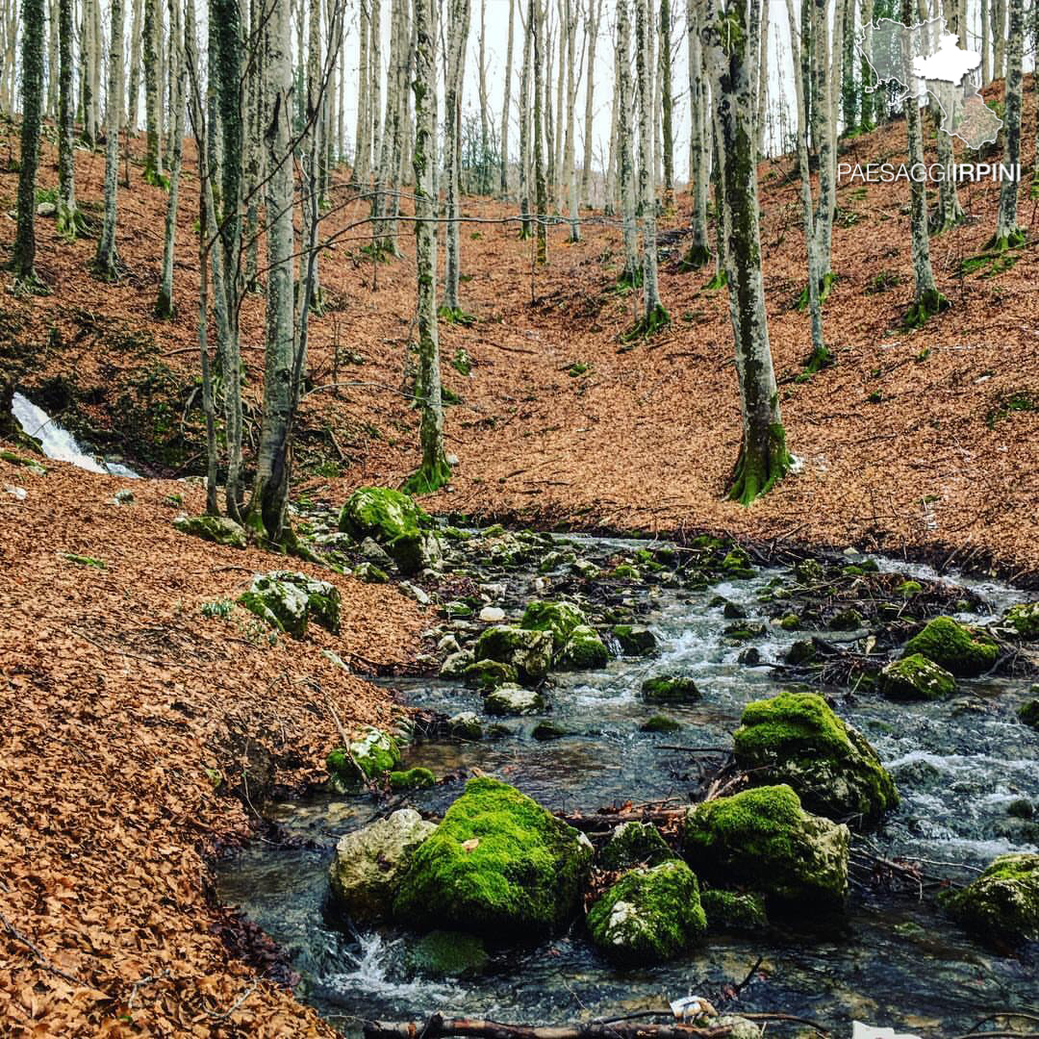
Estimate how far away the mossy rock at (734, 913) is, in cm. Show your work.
Endpoints: (703, 909), (766, 913)
Actual span ≈ 28.8 cm
Apparent span = √((766 - 703)² + (913 - 909)²) = 63 px
Focal length ≈ 780 px
Depth = focal length · actual span / apparent span = 780 · 28.8 / 63 = 356.6 cm
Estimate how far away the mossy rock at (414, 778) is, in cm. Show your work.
Endpoints: (387, 783), (436, 776)
Actual span ≈ 30.4 cm
Apparent span = √((436 - 387)² + (783 - 776)²) = 49 px
Depth = focal length · actual span / apparent span = 780 · 30.4 / 49 = 483.9 cm
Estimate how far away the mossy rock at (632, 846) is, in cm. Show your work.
Endpoints: (598, 864), (674, 851)
Actual span ≈ 38.2 cm
Apparent span = √((674 - 598)² + (864 - 851)²) = 77 px
Depth = focal length · actual span / apparent span = 780 · 38.2 / 77 = 387.0 cm
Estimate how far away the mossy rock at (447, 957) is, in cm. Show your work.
Endpoints: (406, 955), (488, 955)
Actual span ≈ 34.9 cm
Apparent span = 488 - 406 = 82 px
Depth = focal length · actual span / apparent span = 780 · 34.9 / 82 = 332.0 cm
